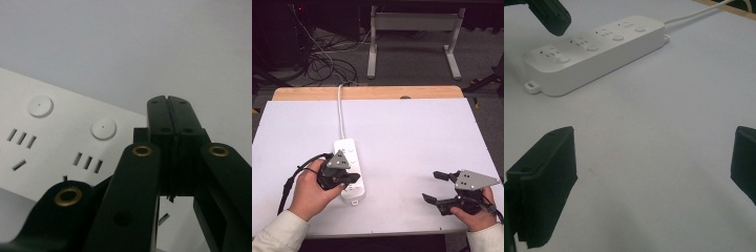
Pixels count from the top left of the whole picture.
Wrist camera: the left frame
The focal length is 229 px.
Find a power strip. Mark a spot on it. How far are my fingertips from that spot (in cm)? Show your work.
Where the fingertips would meet: pixel (160, 116), depth ≈ 10.8 cm
Power strip: pixel (23, 126), depth ≈ 13.8 cm
Forward = object depth − fingertip depth = 13.8 − 10.8 = 3.0 cm
Right of the fingertips ≈ -8.2 cm
Down from the fingertips ≈ 0.5 cm
Total distance = √(forward² + right² + down²) = √(3.0² + (-8.2)² + 0.5²) = 8.7 cm
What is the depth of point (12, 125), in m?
0.138
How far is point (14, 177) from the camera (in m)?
0.126
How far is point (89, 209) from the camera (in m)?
0.059
